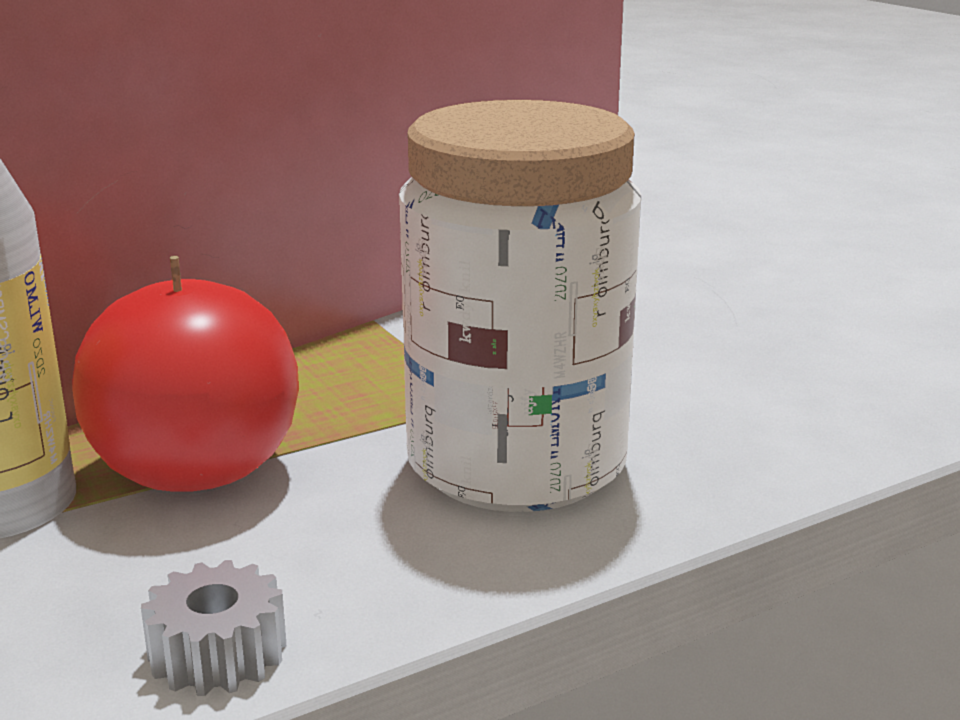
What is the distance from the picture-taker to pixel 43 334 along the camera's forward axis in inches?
13.83

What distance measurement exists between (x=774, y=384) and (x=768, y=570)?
104 millimetres

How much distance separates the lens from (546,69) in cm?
53.4

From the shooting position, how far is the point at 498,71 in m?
0.514

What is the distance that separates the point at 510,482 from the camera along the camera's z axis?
36.0 centimetres

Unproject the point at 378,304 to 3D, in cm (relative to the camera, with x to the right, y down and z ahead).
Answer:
(-4.1, -2.2, 50.5)

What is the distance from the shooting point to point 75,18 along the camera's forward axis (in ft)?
1.247

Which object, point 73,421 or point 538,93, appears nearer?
point 73,421

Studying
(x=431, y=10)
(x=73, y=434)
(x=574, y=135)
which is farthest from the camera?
(x=431, y=10)

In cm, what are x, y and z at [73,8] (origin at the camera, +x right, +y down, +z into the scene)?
(-12.4, -10.7, 37.9)

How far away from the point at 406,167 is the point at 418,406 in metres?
0.154

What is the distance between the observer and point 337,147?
0.466m

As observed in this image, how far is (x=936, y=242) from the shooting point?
59.6 cm

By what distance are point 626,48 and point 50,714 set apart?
870mm

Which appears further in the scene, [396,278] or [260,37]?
[396,278]

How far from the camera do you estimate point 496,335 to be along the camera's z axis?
13.47 inches

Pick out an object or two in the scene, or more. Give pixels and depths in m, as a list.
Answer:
- gear [216,638]: 0.292 m

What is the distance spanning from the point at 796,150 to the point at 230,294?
1.563 ft
